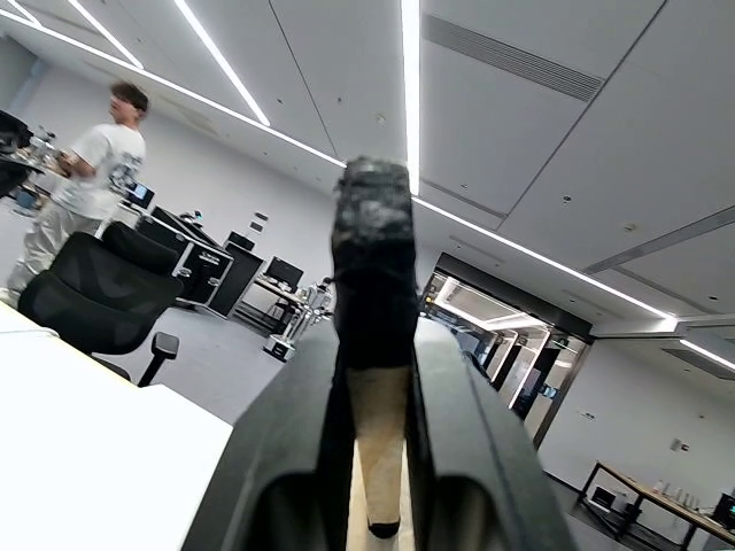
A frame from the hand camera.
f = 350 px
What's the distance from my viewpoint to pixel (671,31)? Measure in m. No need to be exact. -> I'd estimate 1.53 meters.
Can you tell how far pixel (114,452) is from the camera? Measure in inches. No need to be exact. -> It's roughly 19 inches from the lens.
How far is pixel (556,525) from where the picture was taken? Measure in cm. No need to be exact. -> Approximately 4 centimeters.
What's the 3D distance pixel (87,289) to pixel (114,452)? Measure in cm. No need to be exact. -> It comes to 130 centimeters.
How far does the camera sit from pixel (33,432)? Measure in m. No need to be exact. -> 0.45 meters.
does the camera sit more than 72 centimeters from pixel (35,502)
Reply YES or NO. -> NO
